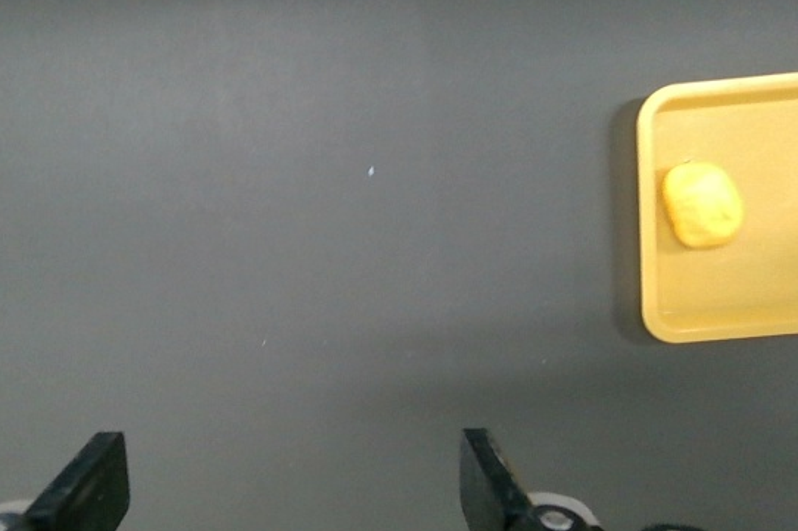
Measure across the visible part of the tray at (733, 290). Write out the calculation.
Actual span ≈ 26.1 cm
Opposite edges: (717, 81), (717, 339)
Span in the image = 339 - 81 = 258 px
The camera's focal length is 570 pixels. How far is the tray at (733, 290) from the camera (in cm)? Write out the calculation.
Distance from the camera = focal length * actual span / span in the image = 570 * 26.1 / 258 = 57.7 cm
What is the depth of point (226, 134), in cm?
60.3
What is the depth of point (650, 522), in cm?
64.1
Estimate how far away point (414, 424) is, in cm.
63.6
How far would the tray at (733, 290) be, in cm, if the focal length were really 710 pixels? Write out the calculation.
Distance from the camera = focal length * actual span / span in the image = 710 * 26.1 / 258 = 71.8 cm
